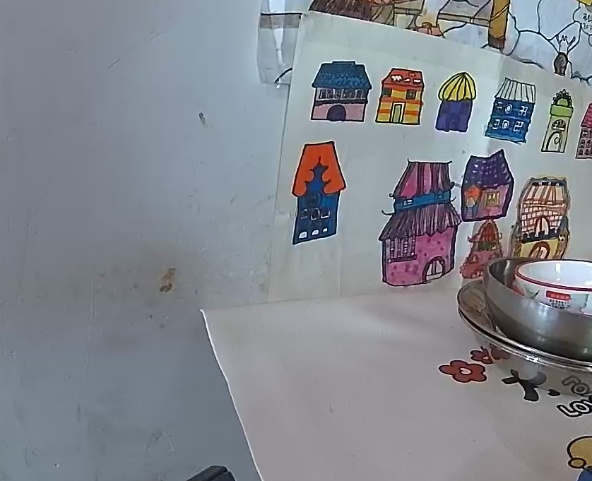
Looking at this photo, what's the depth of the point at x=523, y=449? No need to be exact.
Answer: 0.24 m
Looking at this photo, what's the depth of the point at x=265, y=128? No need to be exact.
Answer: 0.40 m
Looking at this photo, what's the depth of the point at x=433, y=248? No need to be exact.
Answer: 0.47 m
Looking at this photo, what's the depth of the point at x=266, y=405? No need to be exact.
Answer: 0.29 m
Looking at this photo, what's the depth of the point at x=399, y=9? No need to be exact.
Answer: 0.40 m
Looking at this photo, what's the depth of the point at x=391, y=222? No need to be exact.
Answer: 0.45 m
